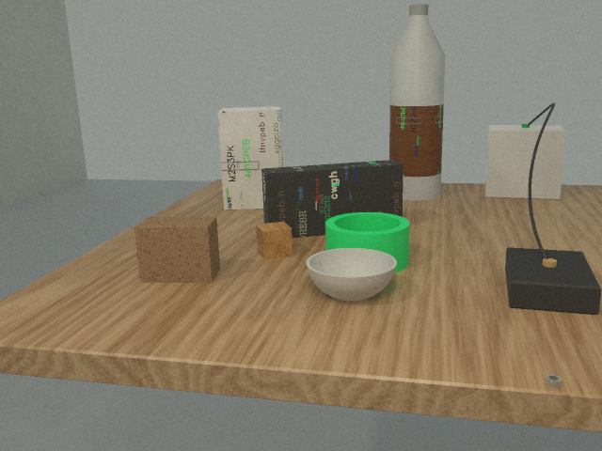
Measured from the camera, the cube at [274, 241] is 28.4 inches away.
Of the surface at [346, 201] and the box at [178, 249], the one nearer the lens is the box at [178, 249].
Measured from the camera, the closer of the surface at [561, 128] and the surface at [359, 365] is the surface at [359, 365].
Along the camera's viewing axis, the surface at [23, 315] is 23.0 inches out.
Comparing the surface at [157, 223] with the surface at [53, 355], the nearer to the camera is the surface at [53, 355].
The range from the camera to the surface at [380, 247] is 25.7 inches.
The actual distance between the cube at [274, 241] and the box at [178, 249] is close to 4.9 inches.
